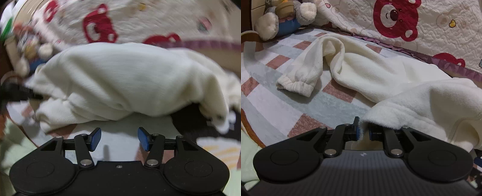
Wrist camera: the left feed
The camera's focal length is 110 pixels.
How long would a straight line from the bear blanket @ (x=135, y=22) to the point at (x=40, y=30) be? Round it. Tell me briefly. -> Just about 74 cm.
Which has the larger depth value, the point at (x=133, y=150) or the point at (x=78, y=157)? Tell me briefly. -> The point at (x=133, y=150) is more distant.
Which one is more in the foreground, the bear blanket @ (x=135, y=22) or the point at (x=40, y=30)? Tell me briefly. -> That's the bear blanket @ (x=135, y=22).
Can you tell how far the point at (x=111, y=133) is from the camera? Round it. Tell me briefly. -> It's roughly 19 cm from the lens.
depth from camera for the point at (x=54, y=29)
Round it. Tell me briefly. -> Depth: 57 cm.
